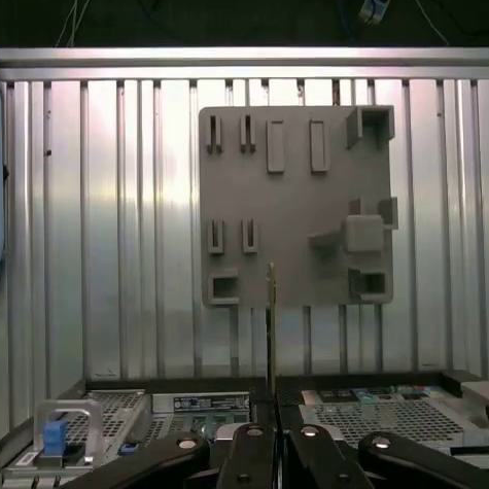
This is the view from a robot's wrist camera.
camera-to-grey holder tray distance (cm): 44.2
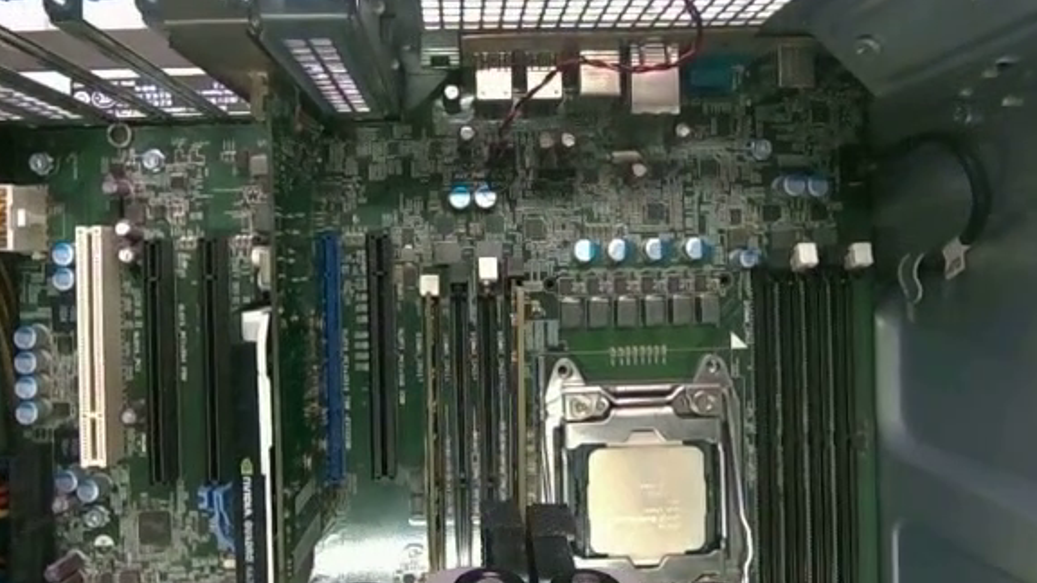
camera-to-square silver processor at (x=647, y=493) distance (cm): 26.1
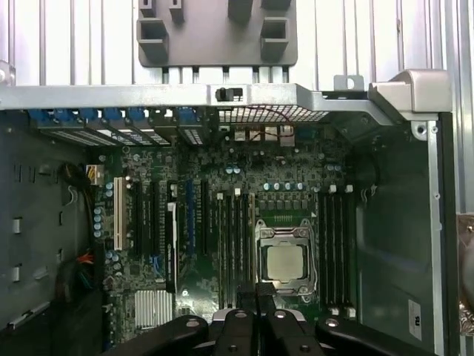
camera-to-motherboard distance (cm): 35.9
